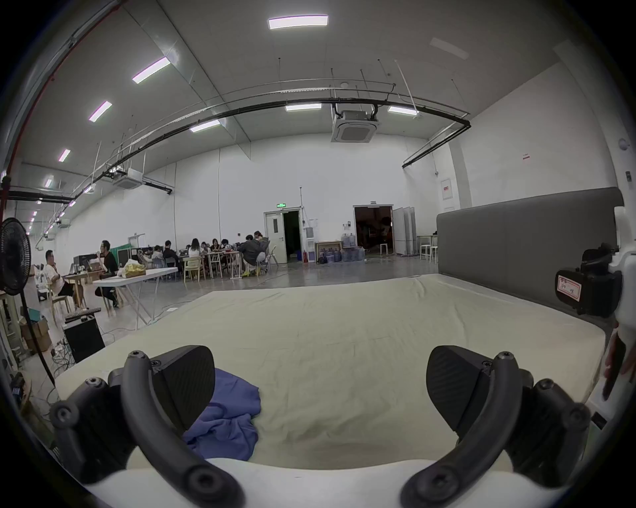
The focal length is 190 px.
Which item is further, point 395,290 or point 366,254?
point 366,254

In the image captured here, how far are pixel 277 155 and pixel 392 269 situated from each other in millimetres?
6106

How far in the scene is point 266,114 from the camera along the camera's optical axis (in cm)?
519.8

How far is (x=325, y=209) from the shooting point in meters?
7.131

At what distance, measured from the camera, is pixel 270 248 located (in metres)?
7.207

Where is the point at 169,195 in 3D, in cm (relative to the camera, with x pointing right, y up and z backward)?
(-679.7, 268.8, -661.8)

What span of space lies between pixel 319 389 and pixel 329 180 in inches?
292.24

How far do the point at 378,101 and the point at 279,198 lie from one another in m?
5.012

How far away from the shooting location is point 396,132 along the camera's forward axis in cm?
667.2

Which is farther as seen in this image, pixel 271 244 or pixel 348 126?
pixel 271 244

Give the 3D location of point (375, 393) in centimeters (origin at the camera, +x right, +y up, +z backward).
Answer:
(13.2, -32.4, -34.7)

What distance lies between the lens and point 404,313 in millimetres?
767

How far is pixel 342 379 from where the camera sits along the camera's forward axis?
41.6 centimetres

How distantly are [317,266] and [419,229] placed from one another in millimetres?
4757

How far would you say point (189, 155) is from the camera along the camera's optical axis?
6.432m

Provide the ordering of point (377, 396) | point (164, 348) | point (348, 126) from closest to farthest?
point (377, 396)
point (164, 348)
point (348, 126)

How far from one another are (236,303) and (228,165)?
7.667m

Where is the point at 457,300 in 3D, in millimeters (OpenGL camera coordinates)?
(723, -240, -793)

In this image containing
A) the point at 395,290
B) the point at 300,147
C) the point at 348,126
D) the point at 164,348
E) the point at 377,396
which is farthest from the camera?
the point at 300,147

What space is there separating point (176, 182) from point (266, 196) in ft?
14.946

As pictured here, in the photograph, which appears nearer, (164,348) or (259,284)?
(164,348)

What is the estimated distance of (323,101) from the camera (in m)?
3.018

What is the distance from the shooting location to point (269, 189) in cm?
698.0
